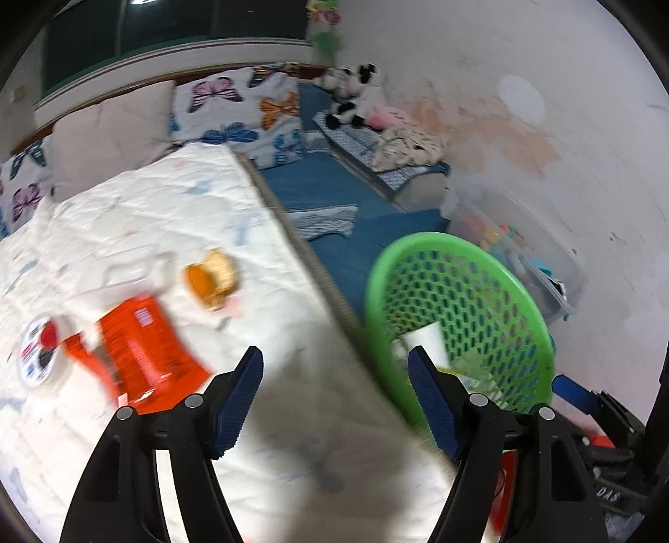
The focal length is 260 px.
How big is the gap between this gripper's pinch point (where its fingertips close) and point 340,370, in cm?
6.4

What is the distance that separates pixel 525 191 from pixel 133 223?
3.261ft

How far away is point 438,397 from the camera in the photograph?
0.258ft

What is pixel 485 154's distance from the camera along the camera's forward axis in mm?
714

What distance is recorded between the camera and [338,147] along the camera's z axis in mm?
1074

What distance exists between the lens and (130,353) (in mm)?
144

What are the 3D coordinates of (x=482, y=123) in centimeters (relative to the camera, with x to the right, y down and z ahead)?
(52.7, -56.9, 66.5)

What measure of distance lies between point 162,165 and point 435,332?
1.771 ft

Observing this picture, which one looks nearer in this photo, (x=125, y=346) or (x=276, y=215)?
(x=125, y=346)

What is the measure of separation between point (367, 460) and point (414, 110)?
1196 mm

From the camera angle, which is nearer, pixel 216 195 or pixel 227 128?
pixel 216 195

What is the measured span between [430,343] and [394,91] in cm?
113.8

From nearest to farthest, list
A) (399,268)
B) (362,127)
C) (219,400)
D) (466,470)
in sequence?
(466,470) → (219,400) → (399,268) → (362,127)

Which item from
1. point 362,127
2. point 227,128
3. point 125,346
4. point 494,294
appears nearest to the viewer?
point 125,346

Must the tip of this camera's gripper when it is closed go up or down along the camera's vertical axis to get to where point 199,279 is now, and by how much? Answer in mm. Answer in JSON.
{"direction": "up", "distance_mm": 39}

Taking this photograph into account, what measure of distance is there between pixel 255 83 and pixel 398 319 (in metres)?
1.02

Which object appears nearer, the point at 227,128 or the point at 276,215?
the point at 276,215

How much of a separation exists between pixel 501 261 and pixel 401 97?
2.895ft

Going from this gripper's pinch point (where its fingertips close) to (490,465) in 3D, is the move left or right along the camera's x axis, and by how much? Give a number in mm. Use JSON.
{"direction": "right", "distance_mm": 39}

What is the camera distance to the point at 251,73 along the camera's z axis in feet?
2.41

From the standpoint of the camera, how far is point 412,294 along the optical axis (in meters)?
0.38

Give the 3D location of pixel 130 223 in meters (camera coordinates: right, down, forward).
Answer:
(-0.260, -0.078, 0.247)

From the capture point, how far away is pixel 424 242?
298 millimetres

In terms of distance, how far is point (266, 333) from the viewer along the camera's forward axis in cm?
19.4

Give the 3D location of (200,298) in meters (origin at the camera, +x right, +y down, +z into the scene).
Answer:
(-0.108, 0.011, 0.188)

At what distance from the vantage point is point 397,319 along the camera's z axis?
42.8 cm

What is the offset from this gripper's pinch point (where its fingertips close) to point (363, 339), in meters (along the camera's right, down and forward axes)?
(0.025, 0.012, 0.083)
